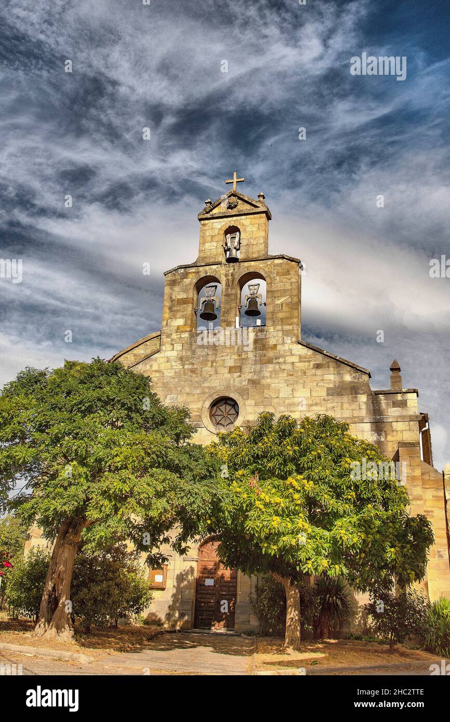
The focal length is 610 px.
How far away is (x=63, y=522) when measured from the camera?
1453 centimetres

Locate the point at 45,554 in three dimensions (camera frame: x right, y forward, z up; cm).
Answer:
(-531, 1797, -574)

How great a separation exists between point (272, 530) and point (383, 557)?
2.82 m

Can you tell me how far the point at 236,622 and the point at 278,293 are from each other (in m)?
10.8

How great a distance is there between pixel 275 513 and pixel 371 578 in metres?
3.03

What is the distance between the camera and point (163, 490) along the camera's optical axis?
12688mm

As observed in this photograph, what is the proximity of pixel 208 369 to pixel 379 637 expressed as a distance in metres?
9.79

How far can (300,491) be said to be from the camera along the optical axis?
44.9 ft

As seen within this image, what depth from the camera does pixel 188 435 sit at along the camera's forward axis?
15.1 m

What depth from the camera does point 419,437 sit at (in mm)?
18219

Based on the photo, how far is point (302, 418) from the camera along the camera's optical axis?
1895 centimetres

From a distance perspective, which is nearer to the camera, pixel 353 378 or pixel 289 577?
pixel 289 577

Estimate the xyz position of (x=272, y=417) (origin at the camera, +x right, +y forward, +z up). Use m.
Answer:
(1.26, 16.06, -1.50)

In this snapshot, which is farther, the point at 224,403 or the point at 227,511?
the point at 224,403

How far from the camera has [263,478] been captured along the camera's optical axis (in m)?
14.8

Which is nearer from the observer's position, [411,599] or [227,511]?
[227,511]

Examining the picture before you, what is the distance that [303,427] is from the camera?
51.0 ft

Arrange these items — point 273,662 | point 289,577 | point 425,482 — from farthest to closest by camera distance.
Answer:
point 425,482 → point 289,577 → point 273,662

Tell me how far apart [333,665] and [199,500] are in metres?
4.32

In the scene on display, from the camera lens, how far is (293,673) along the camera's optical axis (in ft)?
37.4

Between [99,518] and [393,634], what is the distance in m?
8.35

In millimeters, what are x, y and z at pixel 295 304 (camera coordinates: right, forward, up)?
(2430, 20906, 1964)

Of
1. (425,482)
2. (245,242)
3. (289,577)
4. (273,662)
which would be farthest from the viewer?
(245,242)
